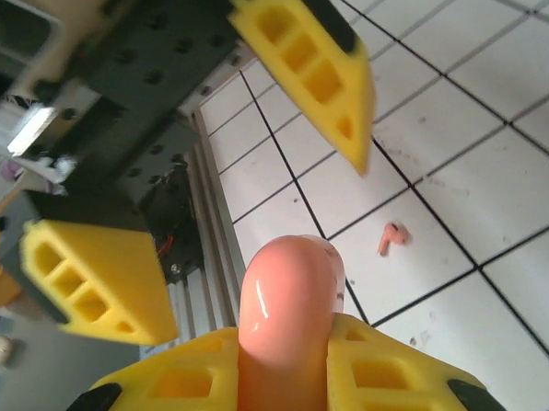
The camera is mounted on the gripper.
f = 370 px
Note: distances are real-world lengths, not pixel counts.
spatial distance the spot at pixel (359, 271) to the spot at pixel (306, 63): 25.2 cm.
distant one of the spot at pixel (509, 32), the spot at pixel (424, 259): The spot at pixel (509, 32).
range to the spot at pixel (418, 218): 33.4 cm.
